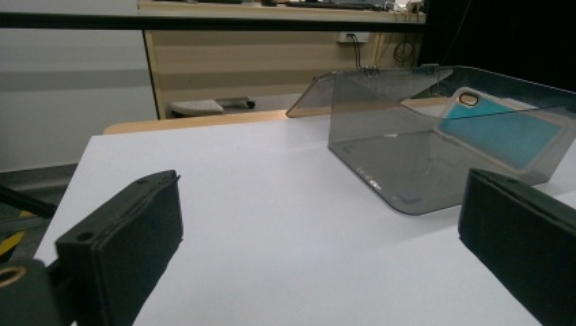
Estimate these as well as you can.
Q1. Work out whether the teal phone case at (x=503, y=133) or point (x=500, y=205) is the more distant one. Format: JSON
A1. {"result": "teal phone case at (x=503, y=133)"}

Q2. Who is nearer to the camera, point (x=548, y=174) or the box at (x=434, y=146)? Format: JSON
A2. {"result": "box at (x=434, y=146)"}

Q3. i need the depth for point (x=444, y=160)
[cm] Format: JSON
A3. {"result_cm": 25.0}

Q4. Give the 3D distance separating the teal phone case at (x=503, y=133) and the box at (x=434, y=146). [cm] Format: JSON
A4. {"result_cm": 7.6}

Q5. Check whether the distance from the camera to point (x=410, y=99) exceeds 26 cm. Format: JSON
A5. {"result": true}

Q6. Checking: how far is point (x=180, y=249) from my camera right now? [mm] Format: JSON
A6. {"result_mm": 228}

